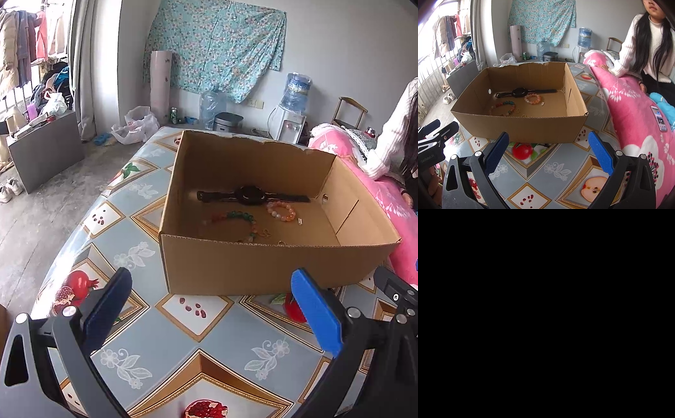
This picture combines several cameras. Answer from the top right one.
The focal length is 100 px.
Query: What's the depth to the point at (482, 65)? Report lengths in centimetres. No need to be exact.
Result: 146
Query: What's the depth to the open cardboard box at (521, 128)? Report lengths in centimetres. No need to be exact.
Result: 17
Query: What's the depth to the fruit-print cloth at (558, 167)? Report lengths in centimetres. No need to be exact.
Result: 19
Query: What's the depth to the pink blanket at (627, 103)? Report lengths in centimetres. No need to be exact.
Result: 29
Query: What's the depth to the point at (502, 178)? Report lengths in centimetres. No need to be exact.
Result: 16
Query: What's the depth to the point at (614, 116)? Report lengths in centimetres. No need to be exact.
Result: 31
